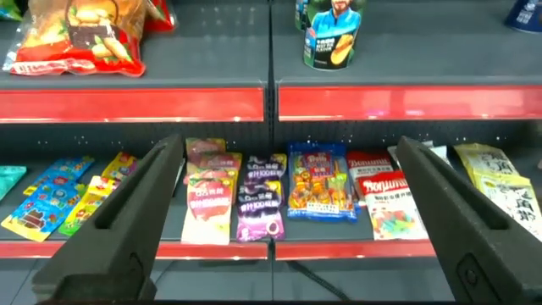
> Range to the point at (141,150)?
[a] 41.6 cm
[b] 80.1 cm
[b] 80.1 cm
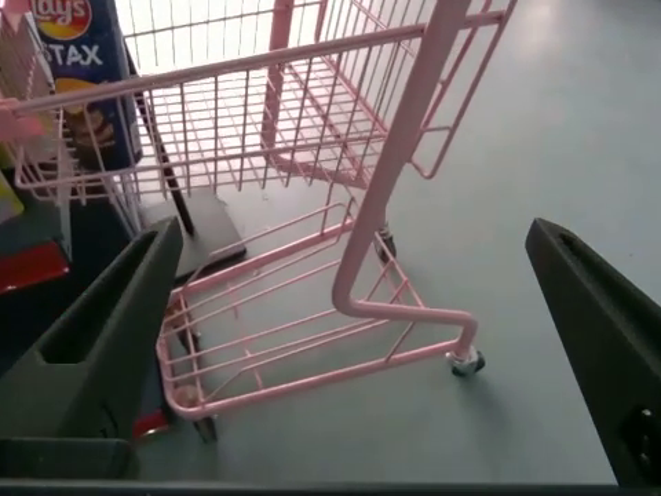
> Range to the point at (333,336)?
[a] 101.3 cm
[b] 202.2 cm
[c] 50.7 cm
[a] 101.3 cm
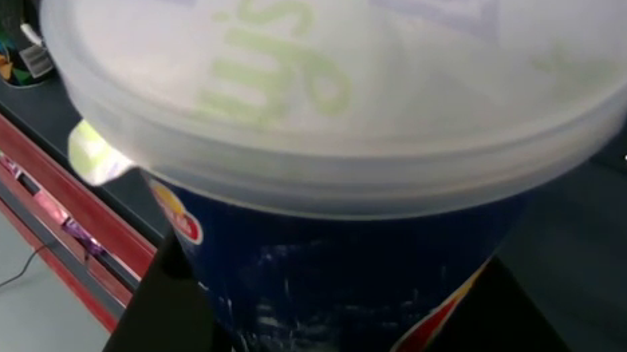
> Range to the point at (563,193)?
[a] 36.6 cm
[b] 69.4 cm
[a] 36.6 cm
